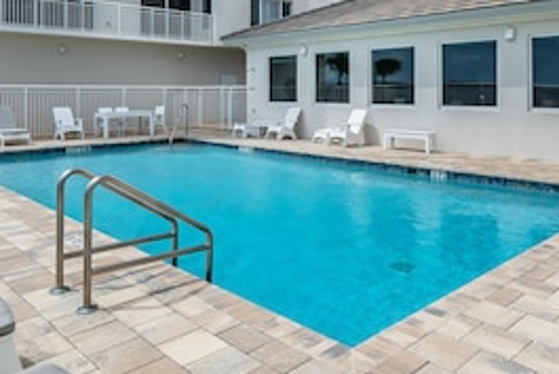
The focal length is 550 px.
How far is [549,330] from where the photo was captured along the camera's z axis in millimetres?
3379

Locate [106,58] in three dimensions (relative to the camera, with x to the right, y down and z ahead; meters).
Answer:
(-5.66, -4.40, 18.31)

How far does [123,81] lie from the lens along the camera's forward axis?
18.8m

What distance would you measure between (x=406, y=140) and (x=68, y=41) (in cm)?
1138

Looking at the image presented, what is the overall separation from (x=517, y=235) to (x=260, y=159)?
734cm

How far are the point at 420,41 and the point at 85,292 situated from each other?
10086 millimetres

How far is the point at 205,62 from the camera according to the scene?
67.5 ft

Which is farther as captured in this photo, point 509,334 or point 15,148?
point 15,148

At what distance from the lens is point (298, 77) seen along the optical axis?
50.0ft

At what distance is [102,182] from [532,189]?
6937 mm

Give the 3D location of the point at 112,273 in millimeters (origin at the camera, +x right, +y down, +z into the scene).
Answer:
(-1287, 626, 4659)

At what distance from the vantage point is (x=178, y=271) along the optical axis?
475cm

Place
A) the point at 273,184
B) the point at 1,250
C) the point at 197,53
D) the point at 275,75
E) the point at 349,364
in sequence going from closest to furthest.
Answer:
the point at 349,364 → the point at 1,250 → the point at 273,184 → the point at 275,75 → the point at 197,53

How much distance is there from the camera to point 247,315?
3.79 metres

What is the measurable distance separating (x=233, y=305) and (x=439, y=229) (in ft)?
12.8

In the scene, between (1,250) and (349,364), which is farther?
(1,250)

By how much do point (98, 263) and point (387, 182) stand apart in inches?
242

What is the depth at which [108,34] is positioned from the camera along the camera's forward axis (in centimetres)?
1712

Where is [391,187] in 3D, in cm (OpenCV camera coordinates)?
(200, -6, 961)

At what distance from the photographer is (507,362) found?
3038mm

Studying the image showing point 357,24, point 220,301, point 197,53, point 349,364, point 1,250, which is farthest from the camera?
point 197,53

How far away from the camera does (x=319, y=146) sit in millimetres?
13265

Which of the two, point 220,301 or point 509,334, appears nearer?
point 509,334
